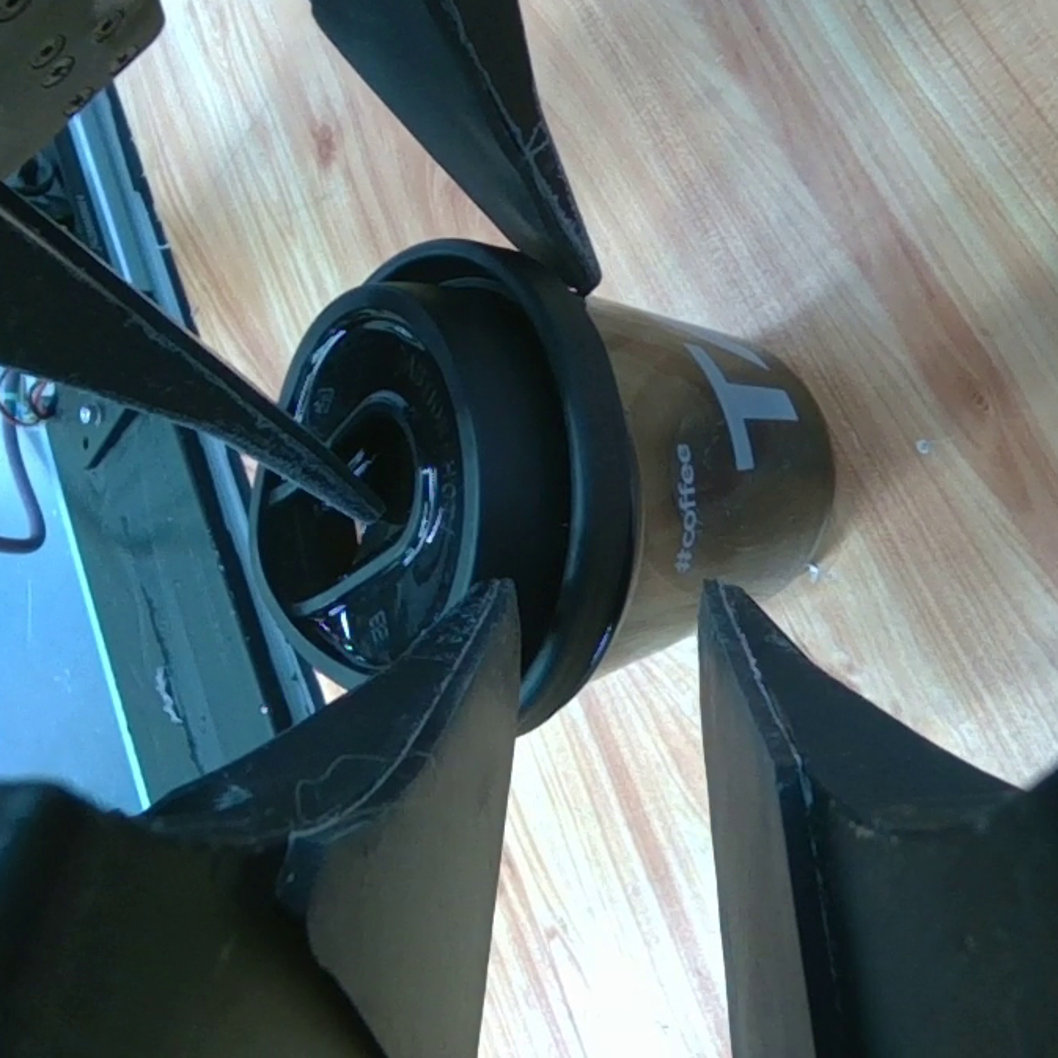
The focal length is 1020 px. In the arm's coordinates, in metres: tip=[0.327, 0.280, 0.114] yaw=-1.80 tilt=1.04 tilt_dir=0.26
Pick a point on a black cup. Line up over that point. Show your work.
Black cup: pixel (582, 442)
Spot straight below the gripper: (643, 598)
Gap right in the image ~ -0.004 m
Gap up in the image ~ 0.025 m
Image right, in the arm's axes = (cos(yaw), sin(yaw)) = (cos(-1.80), sin(-1.80)) = (-0.227, -0.974)
Image up, in the arm's axes = (-sin(yaw), cos(yaw)) = (0.974, -0.227)
Move = gap right * image right + gap up * image up = -0.004 * (-0.227, -0.974) + 0.025 * (0.974, -0.227) = (0.025, -0.002) m
Goal = tip + move = (0.327, 0.280) + (0.025, -0.002) = (0.352, 0.278) m
Length of the move = sqrt(0.025**2 + (-0.002)**2) = 0.025 m
Lined up before the move (within 0.02 m)? 0.025 >= 0.02, so no
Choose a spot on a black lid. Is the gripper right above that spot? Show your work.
Black lid: pixel (450, 384)
Spot straight below the gripper: (643, 598)
Gap right in the image ~ -0.019 m
Gap up in the image ~ 0.034 m
Image right, in the arm's axes = (cos(yaw), sin(yaw)) = (cos(-1.80), sin(-1.80)) = (-0.227, -0.974)
Image up, in the arm's axes = (-sin(yaw), cos(yaw)) = (0.974, -0.227)
Move = gap right * image right + gap up * image up = -0.019 * (-0.227, -0.974) + 0.034 * (0.974, -0.227) = (0.037, 0.011) m
Goal = tip + move = (0.327, 0.280) + (0.037, 0.011) = (0.364, 0.291) m
Length of the move = sqrt(0.037**2 + 0.011**2) = 0.039 m
Lined up (within 0.02 m)? 0.039 >= 0.02, so no
